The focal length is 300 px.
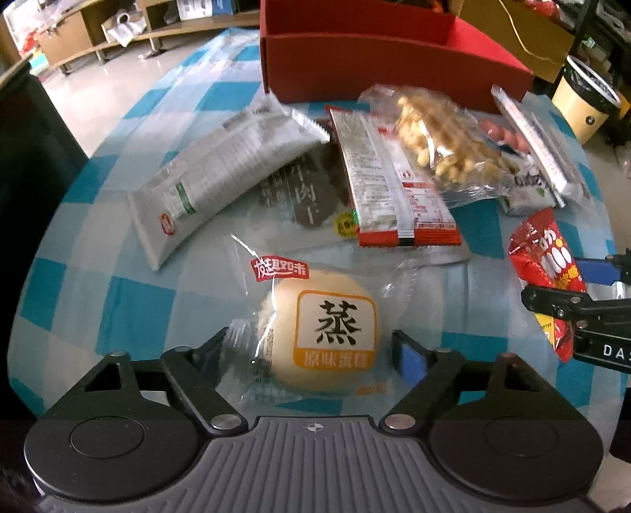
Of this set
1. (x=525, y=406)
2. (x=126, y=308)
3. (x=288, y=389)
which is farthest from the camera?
(x=126, y=308)

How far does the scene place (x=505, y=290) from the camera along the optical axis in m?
0.175

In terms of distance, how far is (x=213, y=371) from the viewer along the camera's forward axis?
0.373 ft

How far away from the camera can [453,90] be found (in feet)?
0.750

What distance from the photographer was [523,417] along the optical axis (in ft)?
0.167

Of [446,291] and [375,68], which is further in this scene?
[375,68]

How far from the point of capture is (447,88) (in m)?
0.227

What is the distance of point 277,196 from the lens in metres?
0.186

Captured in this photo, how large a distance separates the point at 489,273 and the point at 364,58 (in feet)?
0.640

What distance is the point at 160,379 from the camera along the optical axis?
0.085 metres

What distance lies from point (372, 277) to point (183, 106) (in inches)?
9.62

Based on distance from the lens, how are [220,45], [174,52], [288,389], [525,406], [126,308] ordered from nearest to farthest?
[525,406] < [288,389] < [126,308] < [220,45] < [174,52]

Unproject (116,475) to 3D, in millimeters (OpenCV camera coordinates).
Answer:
(-37, 39, 35)

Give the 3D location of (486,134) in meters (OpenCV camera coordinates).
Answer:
(0.158, -0.121, 0.218)

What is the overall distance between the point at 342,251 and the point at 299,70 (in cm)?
15.5

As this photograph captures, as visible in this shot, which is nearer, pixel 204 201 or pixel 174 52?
pixel 204 201

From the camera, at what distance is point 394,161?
0.176m

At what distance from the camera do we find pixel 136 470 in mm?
38

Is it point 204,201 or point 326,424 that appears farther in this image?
point 204,201

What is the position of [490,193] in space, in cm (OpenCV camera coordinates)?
(11.5, -4.8, 16.4)

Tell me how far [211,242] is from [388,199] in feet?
0.372

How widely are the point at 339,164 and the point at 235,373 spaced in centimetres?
14.7

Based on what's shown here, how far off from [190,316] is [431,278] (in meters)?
0.150
